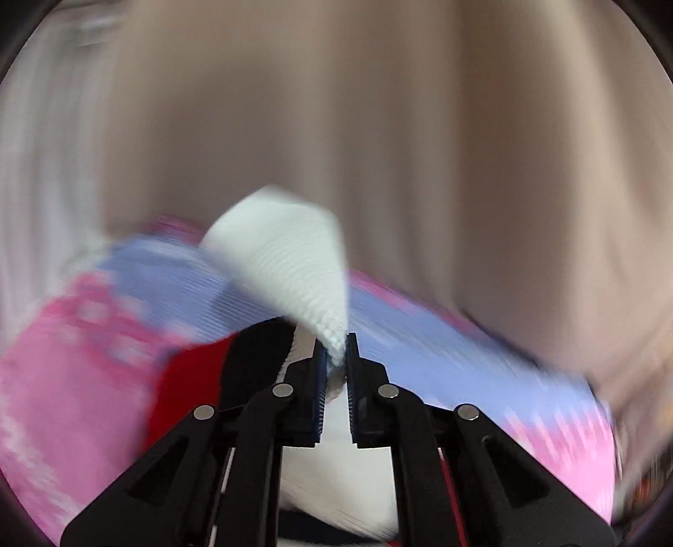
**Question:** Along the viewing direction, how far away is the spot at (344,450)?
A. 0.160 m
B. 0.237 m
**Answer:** B.

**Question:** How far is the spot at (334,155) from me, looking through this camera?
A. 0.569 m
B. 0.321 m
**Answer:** B.

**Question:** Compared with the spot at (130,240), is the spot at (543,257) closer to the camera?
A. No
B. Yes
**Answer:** B.

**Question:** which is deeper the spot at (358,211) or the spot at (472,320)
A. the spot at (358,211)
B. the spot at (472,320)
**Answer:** B.

